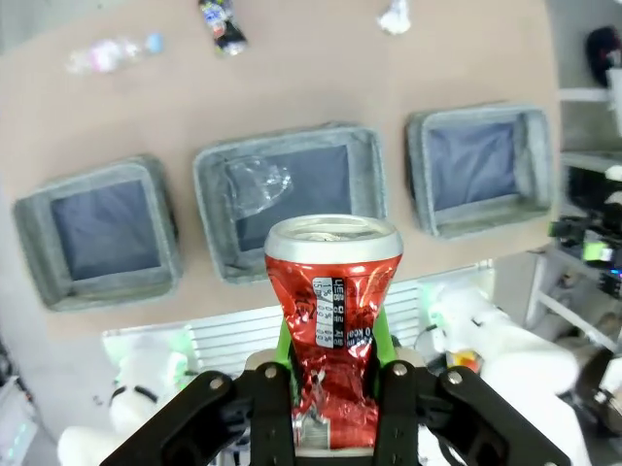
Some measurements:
Query: What distance is the spot at (x=334, y=59) from the camera at? Use a full sentence.
Result: Measured from the camera, the spot at (x=334, y=59) is 21.4 inches away.
Query: crushed red can visible?
Result: yes
Query: Depth reading at the spot at (x=352, y=262)? Use a full sentence.
Result: The estimated depth of the spot at (x=352, y=262) from the camera is 4.2 inches.
